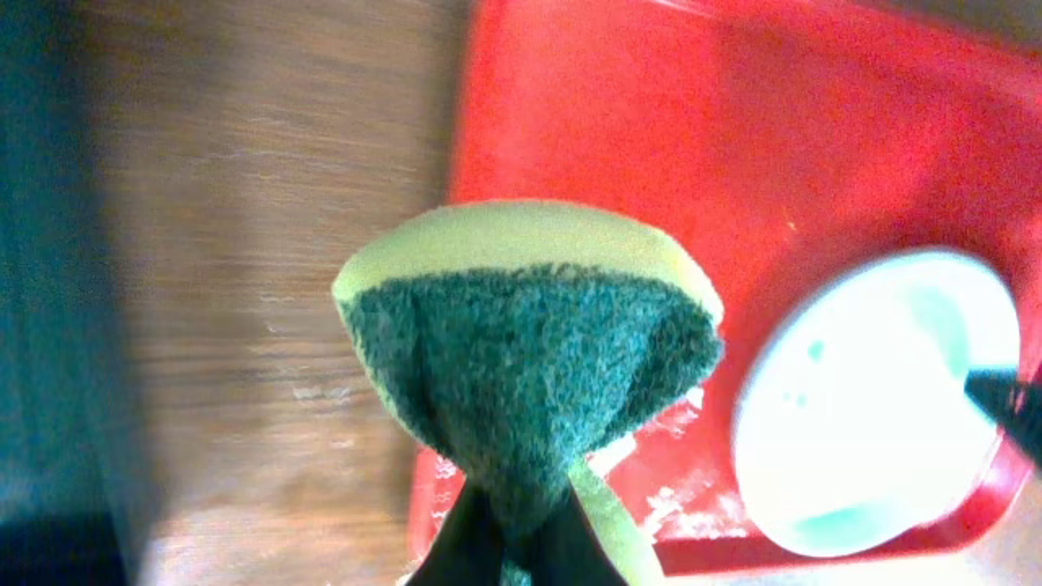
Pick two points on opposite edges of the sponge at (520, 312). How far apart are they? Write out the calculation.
True size ~ 4.5 cm
Edge pixels: (432, 212), (627, 434)
Size in pixels = sqrt((627 - 432)**2 + (434 - 212)**2) = 295 px
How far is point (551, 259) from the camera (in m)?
0.073
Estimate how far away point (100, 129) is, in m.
0.179
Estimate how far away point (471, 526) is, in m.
0.067
